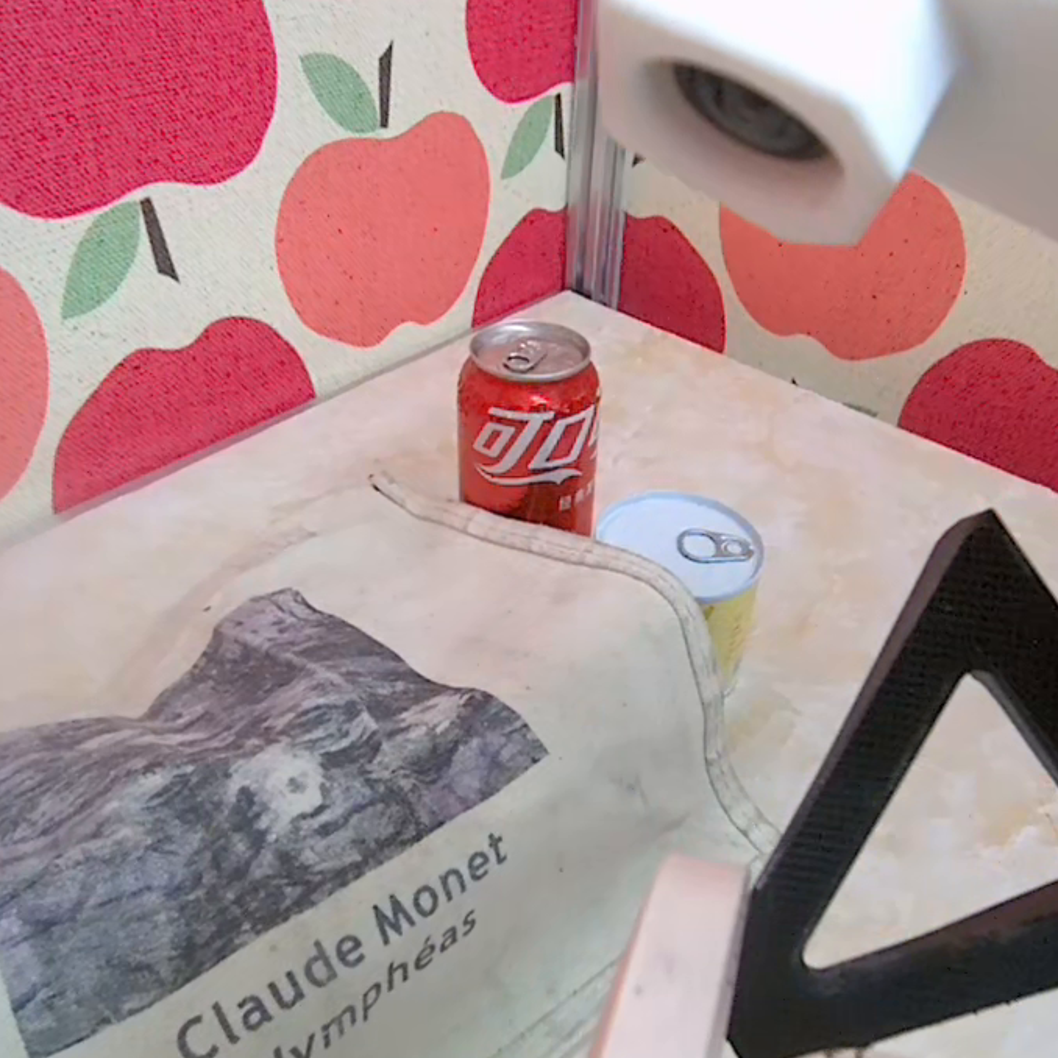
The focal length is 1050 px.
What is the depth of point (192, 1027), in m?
0.270
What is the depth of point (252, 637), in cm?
40.9
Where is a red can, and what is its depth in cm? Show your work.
Location: (531, 375)
Opposite edges: (459, 422), (596, 429)
Size in the image = √((596 - 459)² + (429 - 422)²) = 137 px
Physical size ≈ 6.1 cm
Depth = focal length · physical size / size in the image = 1050 · 6.1 / 137 = 46.8 cm
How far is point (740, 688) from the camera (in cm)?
48.4
